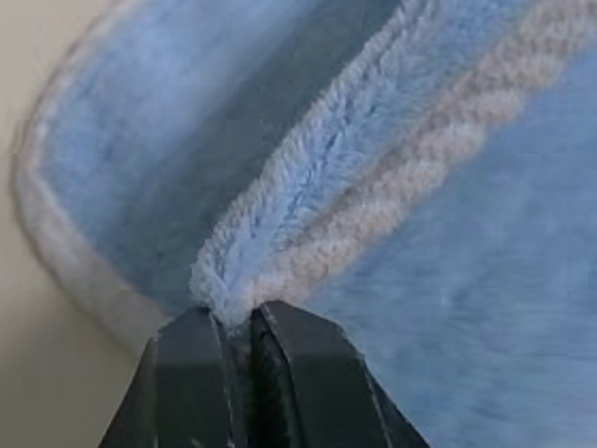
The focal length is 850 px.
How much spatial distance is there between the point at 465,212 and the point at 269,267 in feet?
0.099

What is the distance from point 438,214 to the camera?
0.116m

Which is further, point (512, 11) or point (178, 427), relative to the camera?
point (512, 11)

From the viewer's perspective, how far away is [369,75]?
11.7 centimetres

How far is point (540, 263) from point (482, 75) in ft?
0.088

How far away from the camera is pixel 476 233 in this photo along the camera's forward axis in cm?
11.7

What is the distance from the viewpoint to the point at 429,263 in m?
0.114

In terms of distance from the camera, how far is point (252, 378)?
0.088 m

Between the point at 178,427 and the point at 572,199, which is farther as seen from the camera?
the point at 572,199

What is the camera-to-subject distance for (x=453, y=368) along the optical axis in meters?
0.113

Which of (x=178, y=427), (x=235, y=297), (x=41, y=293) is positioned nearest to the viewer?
(x=178, y=427)

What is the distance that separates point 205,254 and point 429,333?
3.3 cm

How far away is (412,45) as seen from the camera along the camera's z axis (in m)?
0.120

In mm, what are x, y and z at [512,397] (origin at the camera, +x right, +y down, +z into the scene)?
(27, 23, 114)

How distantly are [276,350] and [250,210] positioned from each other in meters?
0.025

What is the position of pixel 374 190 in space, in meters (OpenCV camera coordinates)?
(0.009, -0.004, 0.113)

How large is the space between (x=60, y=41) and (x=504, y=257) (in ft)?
0.352

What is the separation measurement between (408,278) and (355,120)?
2.2 centimetres

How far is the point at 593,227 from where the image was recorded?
0.123 metres

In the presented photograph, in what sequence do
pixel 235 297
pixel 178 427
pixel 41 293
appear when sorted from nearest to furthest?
pixel 178 427 < pixel 235 297 < pixel 41 293

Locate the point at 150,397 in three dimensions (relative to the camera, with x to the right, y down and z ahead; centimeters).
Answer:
(-1.3, 1.5, 7.2)

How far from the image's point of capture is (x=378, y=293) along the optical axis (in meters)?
0.112
